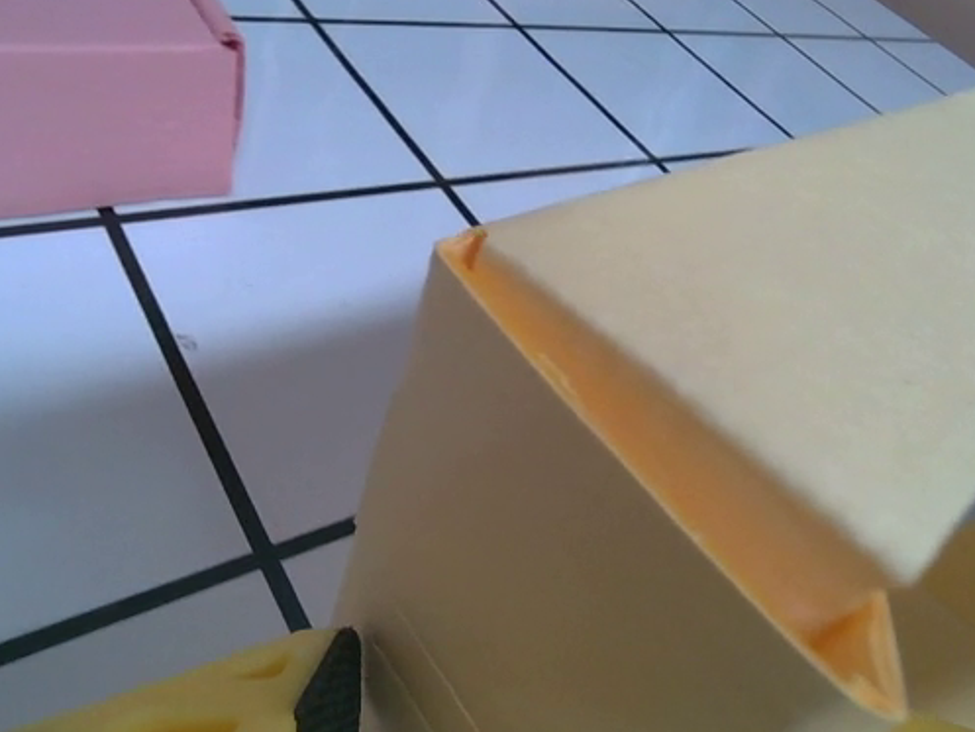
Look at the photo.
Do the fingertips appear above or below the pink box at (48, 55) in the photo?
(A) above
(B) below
B
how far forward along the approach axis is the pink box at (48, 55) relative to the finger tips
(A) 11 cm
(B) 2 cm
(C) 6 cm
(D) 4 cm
A
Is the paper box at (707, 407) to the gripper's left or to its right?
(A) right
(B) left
A
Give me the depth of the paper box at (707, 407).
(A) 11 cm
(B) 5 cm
B
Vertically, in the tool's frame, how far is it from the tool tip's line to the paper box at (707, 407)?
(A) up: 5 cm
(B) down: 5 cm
A
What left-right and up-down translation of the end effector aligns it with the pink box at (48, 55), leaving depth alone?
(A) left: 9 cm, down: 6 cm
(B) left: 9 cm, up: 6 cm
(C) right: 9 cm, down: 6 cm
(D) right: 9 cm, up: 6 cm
B
